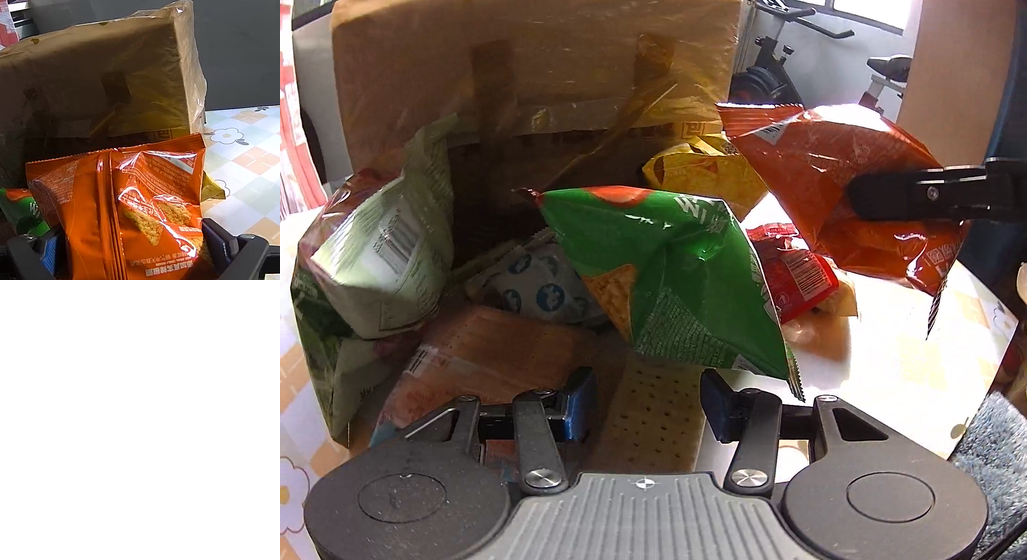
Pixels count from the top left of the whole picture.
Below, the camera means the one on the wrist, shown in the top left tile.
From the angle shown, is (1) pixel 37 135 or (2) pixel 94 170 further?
(1) pixel 37 135

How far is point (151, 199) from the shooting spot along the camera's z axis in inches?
4.49

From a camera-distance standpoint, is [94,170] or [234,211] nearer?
[94,170]

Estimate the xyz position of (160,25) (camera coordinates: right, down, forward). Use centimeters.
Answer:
(2.0, -10.6, 23.8)

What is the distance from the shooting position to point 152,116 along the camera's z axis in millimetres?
288

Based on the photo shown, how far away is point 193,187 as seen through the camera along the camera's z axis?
12.3cm

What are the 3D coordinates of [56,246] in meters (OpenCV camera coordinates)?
(-0.034, 0.043, 0.102)

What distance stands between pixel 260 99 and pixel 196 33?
56.9cm

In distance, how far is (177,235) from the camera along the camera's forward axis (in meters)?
0.10

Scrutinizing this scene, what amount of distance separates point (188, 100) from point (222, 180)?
0.13m

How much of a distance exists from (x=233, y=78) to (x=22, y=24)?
125.2 cm

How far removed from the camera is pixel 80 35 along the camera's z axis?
0.26 meters

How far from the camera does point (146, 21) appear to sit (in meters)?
0.24

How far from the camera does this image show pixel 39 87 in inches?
12.09

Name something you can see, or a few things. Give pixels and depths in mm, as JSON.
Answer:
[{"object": "orange chip bag", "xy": [138, 207], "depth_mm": 108}]

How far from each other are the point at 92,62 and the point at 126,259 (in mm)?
219

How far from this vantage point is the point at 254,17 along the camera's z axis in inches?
52.52

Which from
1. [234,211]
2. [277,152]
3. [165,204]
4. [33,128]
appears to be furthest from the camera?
[277,152]
